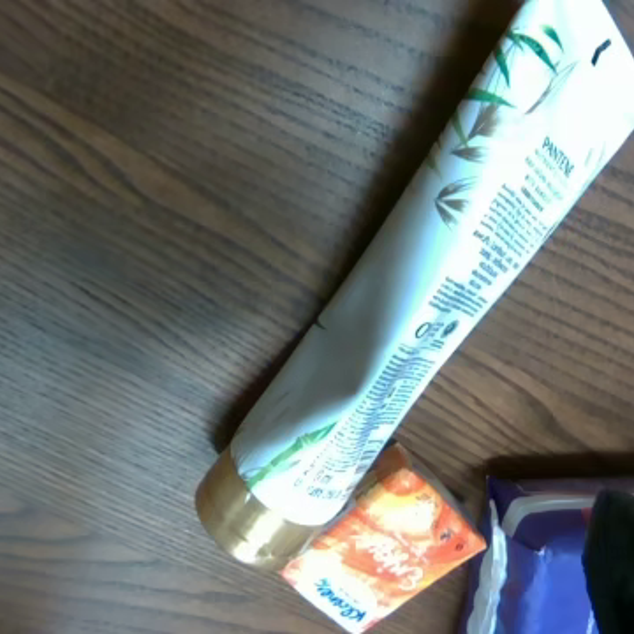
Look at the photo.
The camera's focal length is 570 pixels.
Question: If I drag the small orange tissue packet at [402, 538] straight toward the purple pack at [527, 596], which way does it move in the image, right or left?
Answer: right

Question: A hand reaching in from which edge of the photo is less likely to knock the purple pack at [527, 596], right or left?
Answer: left

